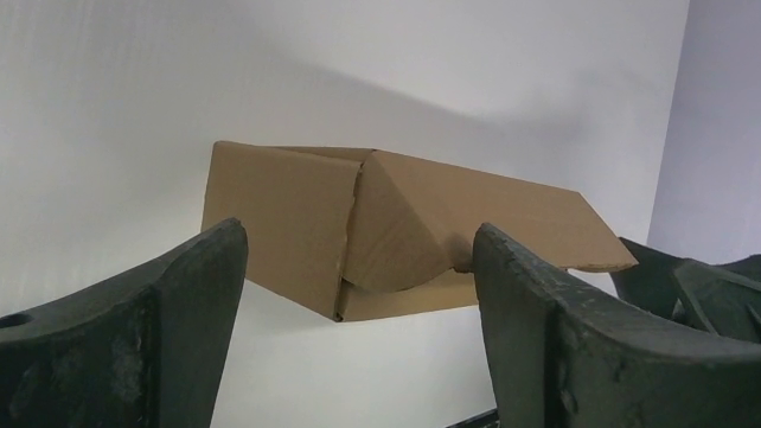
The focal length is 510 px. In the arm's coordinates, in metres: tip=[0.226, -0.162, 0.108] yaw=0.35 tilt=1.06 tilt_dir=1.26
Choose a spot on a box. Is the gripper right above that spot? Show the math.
Box: at (363, 218)
Spot straight below the gripper: (317, 219)
Gap right in the image ≈ 0.006 m
Gap up in the image ≈ 0.001 m
Image right, in the arm's axes = (cos(yaw), sin(yaw)) = (cos(0.35), sin(0.35)) = (0.939, 0.343)
Image up, in the arm's axes = (-sin(yaw), cos(yaw)) = (-0.343, 0.939)
Move = gap right · image right + gap up · image up = 0.006 · (0.939, 0.343) + 0.001 · (-0.343, 0.939) = (0.005, 0.003) m
New position = tip + move = (0.226, -0.162) + (0.005, 0.003) = (0.231, -0.159) m
Distance to move = √(0.005² + 0.003²) = 0.006 m
Lined up (within 0.02 m)? 0.006 < 0.02, so yes
